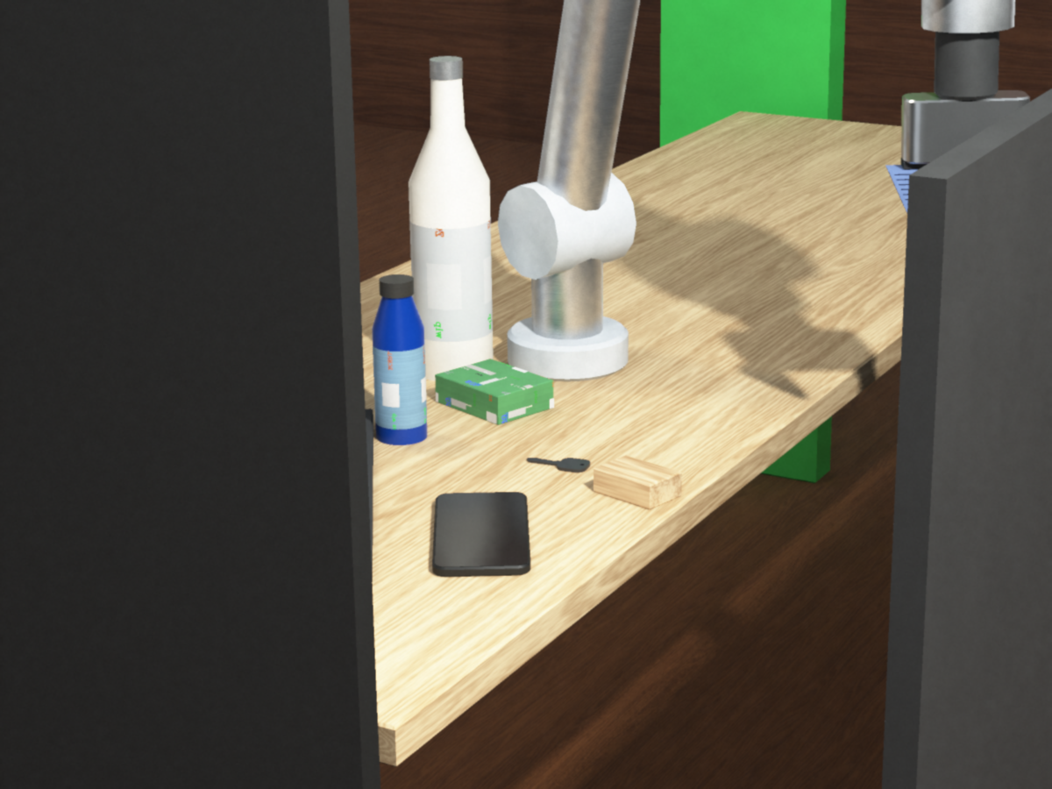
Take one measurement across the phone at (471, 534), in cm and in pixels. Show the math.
True size ≈ 7.4 cm
Endpoints: (434, 534), (529, 534)
Apparent size = 529 - 434 = 95 px
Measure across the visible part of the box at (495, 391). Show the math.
True size ≈ 10.5 cm
Endpoints: (440, 373), (547, 409)
Apparent size = sqrt((547 - 440)^2 + (409 - 373)^2) = 113 px
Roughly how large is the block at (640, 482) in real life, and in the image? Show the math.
True size ≈ 7.3 cm
Endpoints: (595, 468), (680, 495)
Apparent size = sqrt((680 - 595)^2 + (495 - 468)^2) = 89 px
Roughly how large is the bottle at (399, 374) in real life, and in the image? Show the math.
True size ≈ 15.0 cm
Endpoints: (396, 274), (402, 444)
Apparent size = sqrt((402 - 396)^2 + (444 - 274)^2) = 170 px
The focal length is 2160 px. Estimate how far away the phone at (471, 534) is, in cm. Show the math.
Depth = focal length * true size / apparent size = 2160 * 7.4 / 95 = 168.3 cm
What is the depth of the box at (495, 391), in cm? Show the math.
Depth = focal length * true size / apparent size = 2160 * 10.5 / 113 = 200.7 cm
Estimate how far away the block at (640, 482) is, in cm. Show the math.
Depth = focal length * true size / apparent size = 2160 * 7.3 / 89 = 177.2 cm
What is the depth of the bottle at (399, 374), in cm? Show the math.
Depth = focal length * true size / apparent size = 2160 * 15.0 / 170 = 190.6 cm
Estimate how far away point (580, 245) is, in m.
2.016
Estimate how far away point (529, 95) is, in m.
5.785
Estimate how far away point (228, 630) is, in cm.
136.8
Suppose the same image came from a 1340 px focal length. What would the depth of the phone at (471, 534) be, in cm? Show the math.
Depth = focal length * true size / apparent size = 1340 * 7.4 / 95 = 104.4 cm
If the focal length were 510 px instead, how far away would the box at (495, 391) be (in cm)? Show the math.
Depth = focal length * true size / apparent size = 510 * 10.5 / 113 = 47.4 cm
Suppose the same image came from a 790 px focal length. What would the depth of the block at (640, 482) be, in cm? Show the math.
Depth = focal length * true size / apparent size = 790 * 7.3 / 89 = 64.8 cm
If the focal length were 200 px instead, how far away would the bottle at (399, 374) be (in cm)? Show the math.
Depth = focal length * true size / apparent size = 200 * 15.0 / 170 = 17.6 cm
